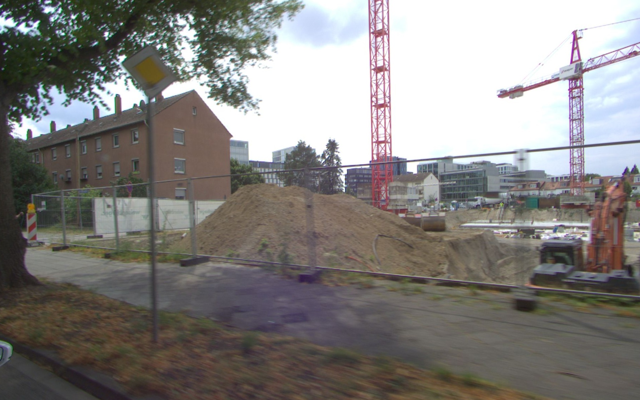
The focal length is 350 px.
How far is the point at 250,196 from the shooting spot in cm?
1562

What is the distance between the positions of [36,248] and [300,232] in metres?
9.58

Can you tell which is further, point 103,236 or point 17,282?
point 103,236

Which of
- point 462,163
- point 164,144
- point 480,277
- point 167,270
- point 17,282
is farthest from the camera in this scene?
point 164,144

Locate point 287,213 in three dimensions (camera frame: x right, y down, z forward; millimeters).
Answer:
(-1409, 555, 15251)

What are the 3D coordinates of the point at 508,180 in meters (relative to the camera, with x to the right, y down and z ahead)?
(2.50, -0.25, 4.62)

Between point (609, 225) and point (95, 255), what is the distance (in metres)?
16.6

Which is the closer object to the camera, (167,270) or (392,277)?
(167,270)

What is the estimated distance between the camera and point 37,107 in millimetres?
7563

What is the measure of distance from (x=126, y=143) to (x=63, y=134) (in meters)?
19.5

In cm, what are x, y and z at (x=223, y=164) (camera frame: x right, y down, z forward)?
(-1067, -374, 3867)

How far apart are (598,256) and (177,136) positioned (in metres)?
36.2

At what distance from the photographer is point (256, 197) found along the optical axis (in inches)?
611

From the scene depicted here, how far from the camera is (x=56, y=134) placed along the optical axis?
49.9 m

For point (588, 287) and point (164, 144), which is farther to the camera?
point (164, 144)

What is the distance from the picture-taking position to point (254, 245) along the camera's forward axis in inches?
505

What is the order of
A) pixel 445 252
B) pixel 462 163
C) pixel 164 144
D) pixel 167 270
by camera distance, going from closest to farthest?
pixel 462 163 → pixel 167 270 → pixel 445 252 → pixel 164 144

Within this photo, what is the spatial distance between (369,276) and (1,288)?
10.5m

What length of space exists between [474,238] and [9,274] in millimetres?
20582

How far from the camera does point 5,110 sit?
589 cm

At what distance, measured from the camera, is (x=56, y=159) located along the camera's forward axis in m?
42.6

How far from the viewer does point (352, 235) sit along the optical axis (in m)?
15.5

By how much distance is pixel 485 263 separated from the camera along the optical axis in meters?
20.1
